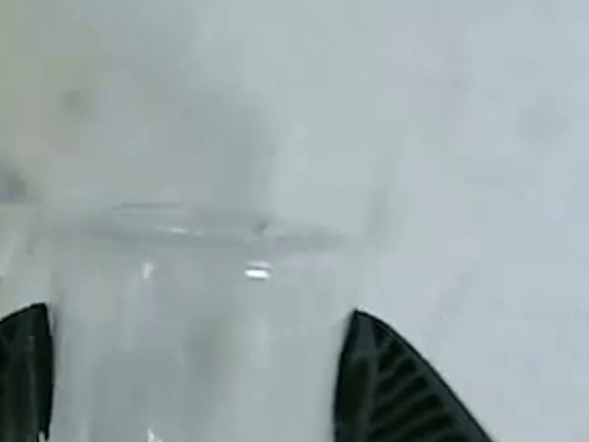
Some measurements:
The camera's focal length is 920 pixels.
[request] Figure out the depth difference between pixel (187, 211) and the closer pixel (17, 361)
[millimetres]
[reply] ~37 mm
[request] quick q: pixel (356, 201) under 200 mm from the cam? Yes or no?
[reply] yes
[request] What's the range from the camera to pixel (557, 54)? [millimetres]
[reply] ~157 mm
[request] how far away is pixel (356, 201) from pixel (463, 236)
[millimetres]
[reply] ~20 mm
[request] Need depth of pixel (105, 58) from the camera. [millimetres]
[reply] ~143 mm
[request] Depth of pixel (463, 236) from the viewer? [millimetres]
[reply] ~164 mm
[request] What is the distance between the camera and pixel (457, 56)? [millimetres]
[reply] ~154 mm
